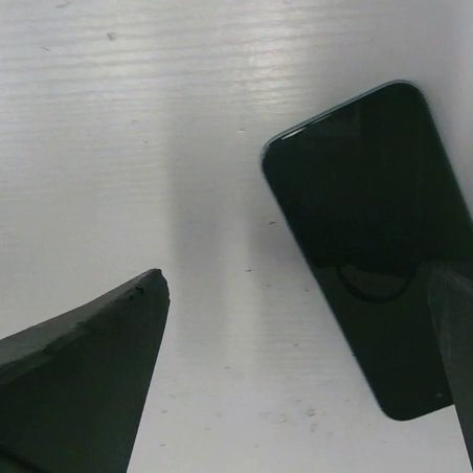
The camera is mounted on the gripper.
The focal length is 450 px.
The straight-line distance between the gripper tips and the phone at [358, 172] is 2.5 inches.
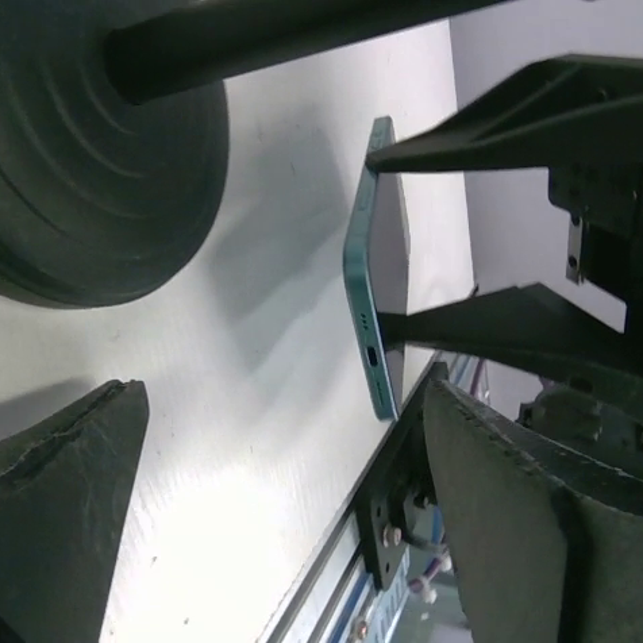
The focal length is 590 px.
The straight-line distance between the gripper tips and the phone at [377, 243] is 2.9 inches.
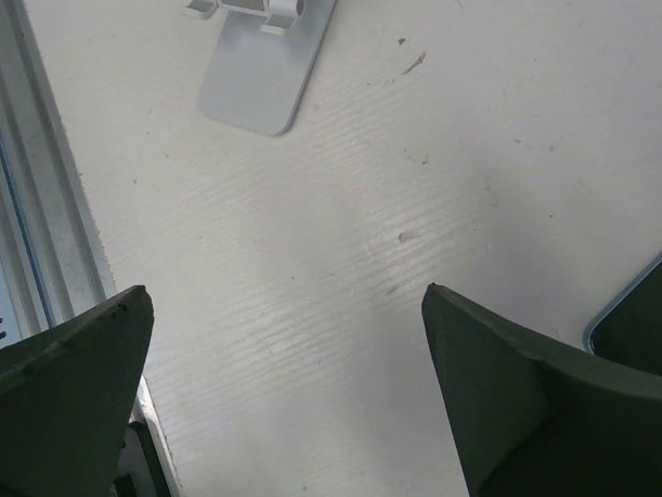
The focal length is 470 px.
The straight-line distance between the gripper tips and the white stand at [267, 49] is 8.0 inches.
